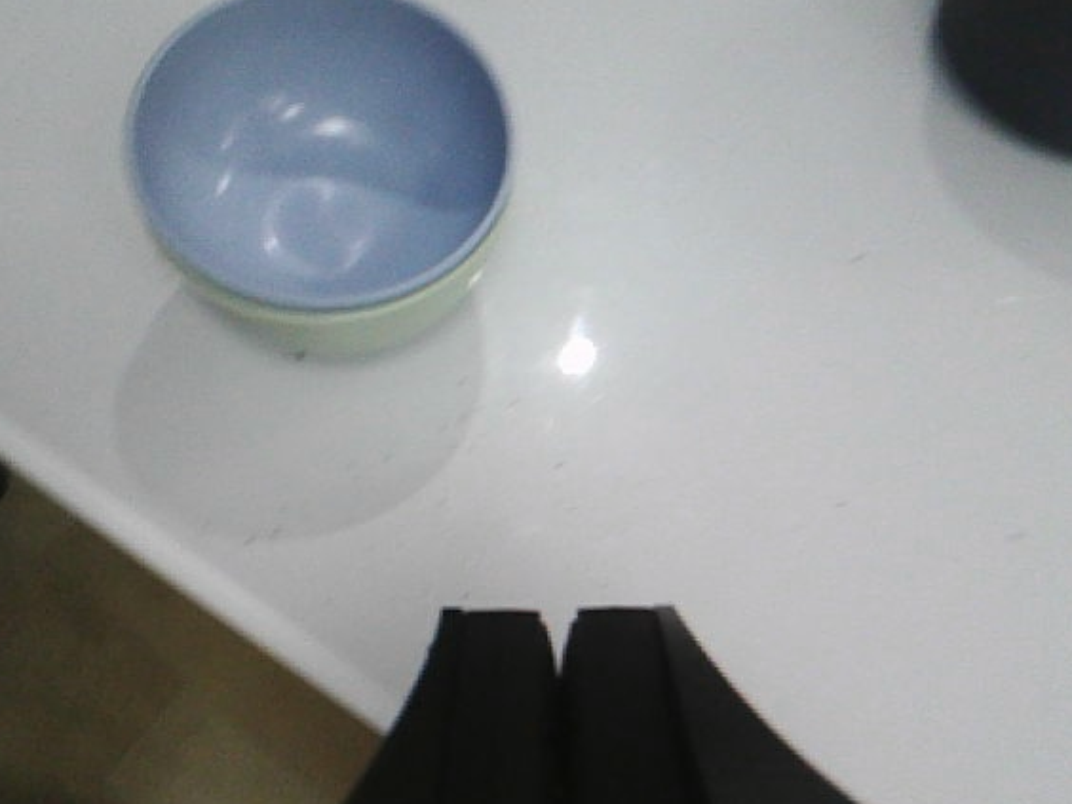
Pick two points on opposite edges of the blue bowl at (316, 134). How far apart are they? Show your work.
True size ≈ 13.1 cm
Edge pixels: (128, 153), (508, 153)
Size in the image = 508 - 128 = 380 px
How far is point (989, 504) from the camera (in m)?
0.363
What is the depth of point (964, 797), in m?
0.311
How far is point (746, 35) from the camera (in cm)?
48.3
